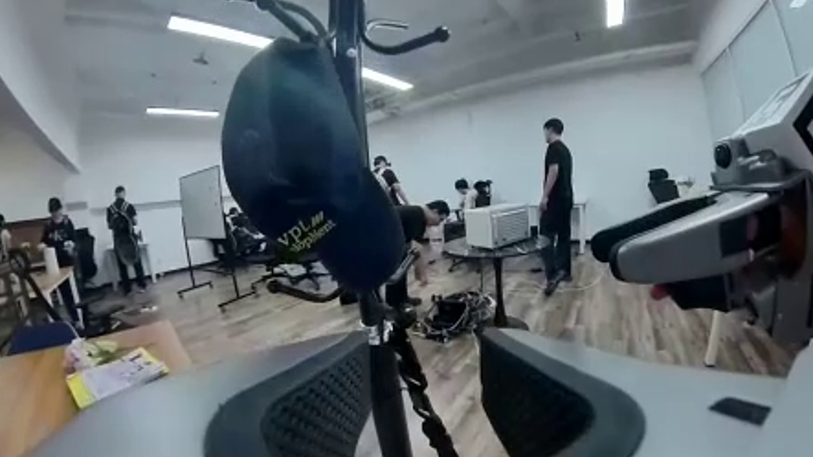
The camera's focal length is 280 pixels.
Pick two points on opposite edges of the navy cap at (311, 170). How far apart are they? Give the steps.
True size ≈ 12.4 cm
Edge pixels: (238, 201), (362, 149)
Apparent size = √((362 − 238)² + (201 − 149)²) = 134 px
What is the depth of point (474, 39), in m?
4.339
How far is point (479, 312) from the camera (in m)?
2.343
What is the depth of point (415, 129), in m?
5.492
